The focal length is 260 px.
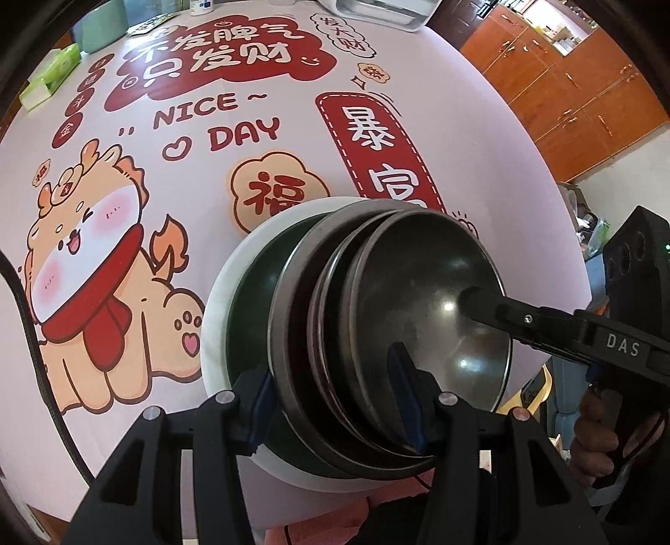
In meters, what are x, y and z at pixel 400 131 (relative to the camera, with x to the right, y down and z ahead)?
(0.079, -0.179, 0.256)

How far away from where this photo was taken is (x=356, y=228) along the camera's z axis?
0.12 metres

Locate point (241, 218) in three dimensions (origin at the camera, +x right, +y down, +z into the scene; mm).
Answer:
(-71, -51, 186)

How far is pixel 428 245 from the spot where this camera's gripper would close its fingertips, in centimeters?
7.6

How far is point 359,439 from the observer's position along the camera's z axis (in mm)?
98

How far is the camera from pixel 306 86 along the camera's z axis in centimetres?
23.6

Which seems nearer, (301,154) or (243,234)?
(243,234)

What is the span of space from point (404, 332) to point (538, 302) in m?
0.28

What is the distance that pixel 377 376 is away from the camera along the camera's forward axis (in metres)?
0.12

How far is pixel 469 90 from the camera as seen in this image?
1.166 ft

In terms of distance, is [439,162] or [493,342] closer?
[493,342]

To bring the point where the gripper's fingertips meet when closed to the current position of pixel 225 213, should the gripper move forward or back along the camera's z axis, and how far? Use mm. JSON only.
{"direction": "forward", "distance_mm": 53}

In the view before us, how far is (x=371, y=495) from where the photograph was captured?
0.17 m

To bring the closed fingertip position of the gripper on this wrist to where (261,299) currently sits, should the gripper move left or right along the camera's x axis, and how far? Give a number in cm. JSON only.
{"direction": "left", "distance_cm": 3.8}

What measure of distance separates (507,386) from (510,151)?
0.39 meters

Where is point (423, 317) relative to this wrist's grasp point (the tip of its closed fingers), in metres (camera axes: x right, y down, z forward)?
(0.050, -0.017, 0.005)

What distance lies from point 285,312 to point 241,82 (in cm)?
28.3

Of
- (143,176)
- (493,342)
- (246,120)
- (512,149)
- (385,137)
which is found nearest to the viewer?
(493,342)

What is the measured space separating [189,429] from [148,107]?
314 mm

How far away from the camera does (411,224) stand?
0.12 m

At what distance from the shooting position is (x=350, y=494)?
6.39 inches

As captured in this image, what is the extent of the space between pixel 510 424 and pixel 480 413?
1.3cm

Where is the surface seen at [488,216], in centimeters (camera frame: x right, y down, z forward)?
(18.9, -8.3, 26.6)

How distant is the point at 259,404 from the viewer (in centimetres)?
8.0

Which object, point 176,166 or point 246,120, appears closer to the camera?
point 176,166

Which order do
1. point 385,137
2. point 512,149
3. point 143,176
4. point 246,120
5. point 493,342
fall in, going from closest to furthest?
1. point 493,342
2. point 143,176
3. point 246,120
4. point 385,137
5. point 512,149

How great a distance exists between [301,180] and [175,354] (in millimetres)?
171
